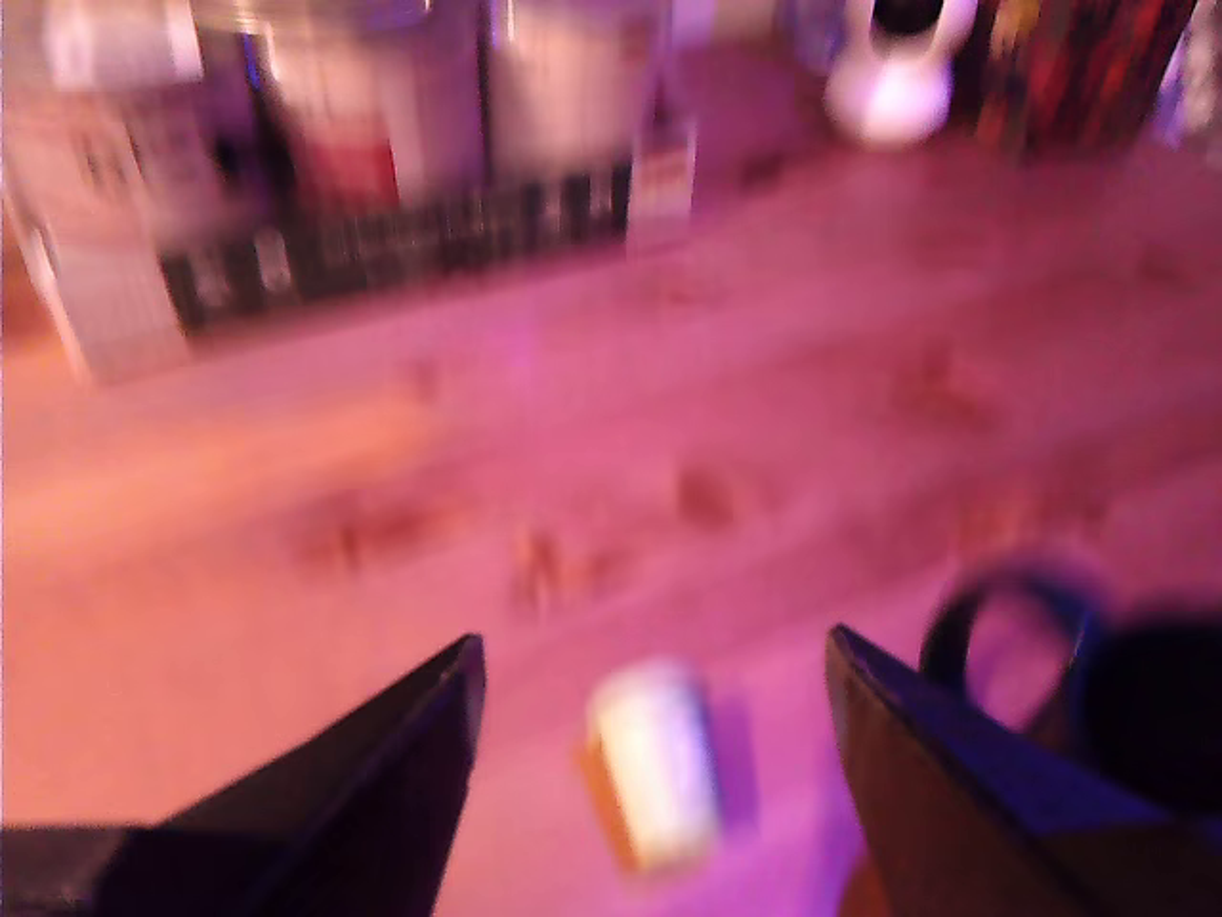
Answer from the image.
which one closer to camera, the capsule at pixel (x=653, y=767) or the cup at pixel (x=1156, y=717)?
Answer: the cup
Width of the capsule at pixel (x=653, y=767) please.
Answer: 0.030 meters
